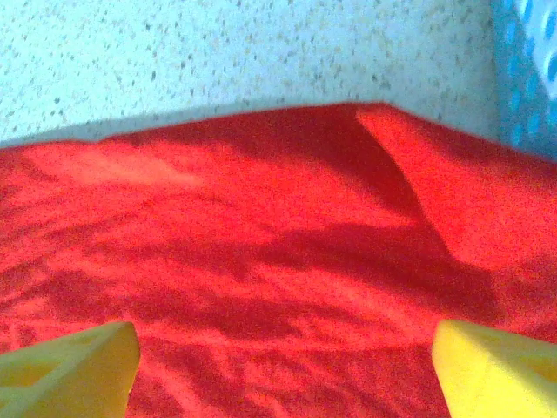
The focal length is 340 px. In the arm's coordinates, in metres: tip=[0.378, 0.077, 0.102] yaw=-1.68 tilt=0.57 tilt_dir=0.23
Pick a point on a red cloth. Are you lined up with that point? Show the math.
Red cloth: pixel (285, 252)
Where the gripper would land: (316, 293)
Offset right in the picture ≈ -0.017 m
Offset up in the picture ≈ 0.019 m
Picture right, in the arm's axes = (cos(yaw), sin(yaw)) = (cos(-1.68), sin(-1.68)) = (-0.109, -0.994)
Picture up, in the arm's axes = (-sin(yaw), cos(yaw)) = (0.994, -0.109)
Move = offset right * picture right + offset up * picture up = -0.017 * (-0.109, -0.994) + 0.019 * (0.994, -0.109) = (0.021, 0.015) m
Goal = tip + move = (0.378, 0.077) + (0.021, 0.015) = (0.399, 0.092) m
Length of the move = sqrt(0.021^2 + 0.015^2) = 0.026 m
Lined up (within 0.02 m)? 0.026 >= 0.02, so no
